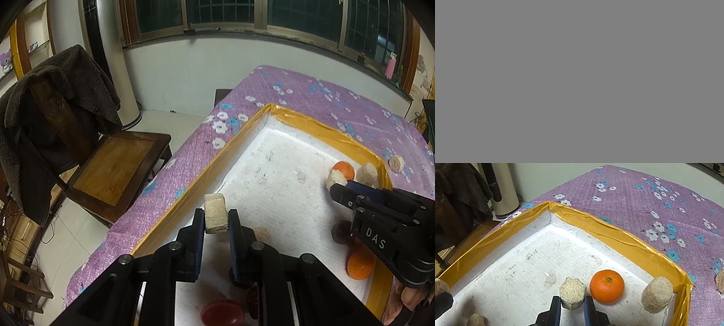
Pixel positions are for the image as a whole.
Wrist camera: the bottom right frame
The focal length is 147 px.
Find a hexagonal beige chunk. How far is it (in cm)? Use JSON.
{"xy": [572, 294], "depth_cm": 11.9}
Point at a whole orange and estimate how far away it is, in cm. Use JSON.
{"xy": [606, 287], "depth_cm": 12.9}
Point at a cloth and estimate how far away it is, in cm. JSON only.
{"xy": [668, 207], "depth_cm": 26.0}
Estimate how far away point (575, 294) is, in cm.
11.9
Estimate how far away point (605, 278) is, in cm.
13.2
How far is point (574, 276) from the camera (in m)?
0.17
